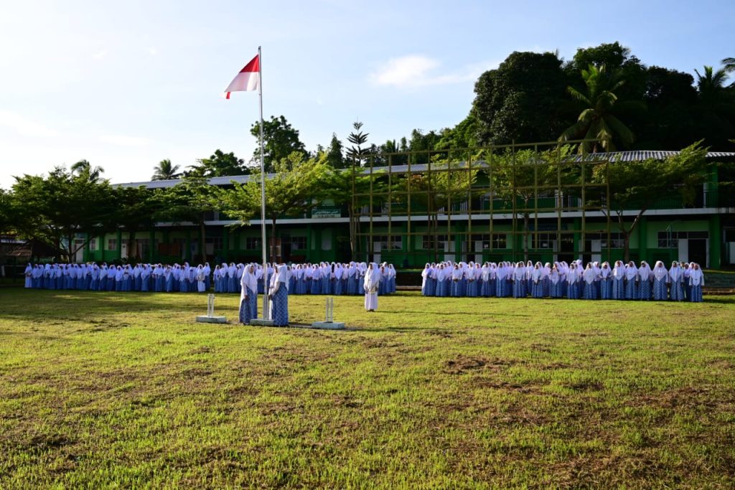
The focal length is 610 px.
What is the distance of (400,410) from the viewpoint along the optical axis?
5.22 m

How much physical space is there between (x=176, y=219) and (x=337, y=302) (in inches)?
789

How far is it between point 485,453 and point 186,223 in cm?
3472

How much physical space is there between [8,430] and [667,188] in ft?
85.6

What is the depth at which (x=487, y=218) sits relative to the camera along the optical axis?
102 feet

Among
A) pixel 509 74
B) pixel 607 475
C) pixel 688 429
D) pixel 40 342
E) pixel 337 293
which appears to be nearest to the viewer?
pixel 607 475

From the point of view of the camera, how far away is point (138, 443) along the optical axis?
14.3 ft

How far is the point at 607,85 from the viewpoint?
38.6 meters

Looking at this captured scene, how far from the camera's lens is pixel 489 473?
3867 mm

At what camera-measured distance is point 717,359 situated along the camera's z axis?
23.8ft

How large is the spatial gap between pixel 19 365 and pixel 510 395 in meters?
5.63

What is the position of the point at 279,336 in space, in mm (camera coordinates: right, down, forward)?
(-1403, 1454, 9688)

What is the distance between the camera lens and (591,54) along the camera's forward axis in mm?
42281

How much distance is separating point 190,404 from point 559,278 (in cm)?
1571

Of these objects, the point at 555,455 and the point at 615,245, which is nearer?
the point at 555,455

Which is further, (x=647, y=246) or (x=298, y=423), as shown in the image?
(x=647, y=246)

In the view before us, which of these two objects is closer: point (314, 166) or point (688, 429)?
point (688, 429)

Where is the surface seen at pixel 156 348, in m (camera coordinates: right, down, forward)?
(-2.91, 1.42, 8.36)

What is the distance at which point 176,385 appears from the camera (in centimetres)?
610

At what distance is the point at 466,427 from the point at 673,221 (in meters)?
29.2

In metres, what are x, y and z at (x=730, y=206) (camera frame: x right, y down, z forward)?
(17.01, -1.82, 28.47)

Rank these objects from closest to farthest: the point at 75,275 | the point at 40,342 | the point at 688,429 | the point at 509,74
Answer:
the point at 688,429 < the point at 40,342 < the point at 75,275 < the point at 509,74

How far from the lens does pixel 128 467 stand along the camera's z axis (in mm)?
3930
